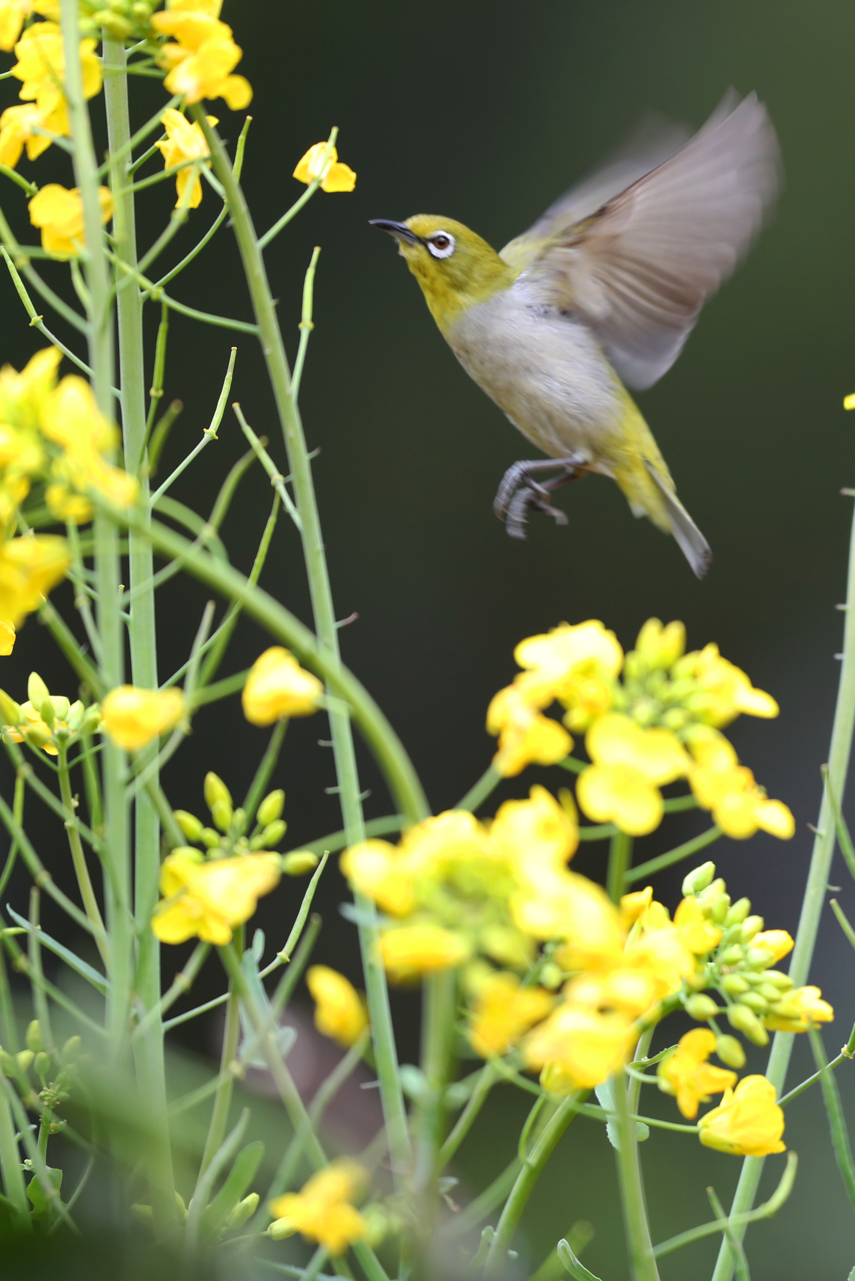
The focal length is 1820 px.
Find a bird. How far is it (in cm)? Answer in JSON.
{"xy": [602, 302], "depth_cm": 39.4}
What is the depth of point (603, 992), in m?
0.197
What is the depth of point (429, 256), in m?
0.428
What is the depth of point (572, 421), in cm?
41.7
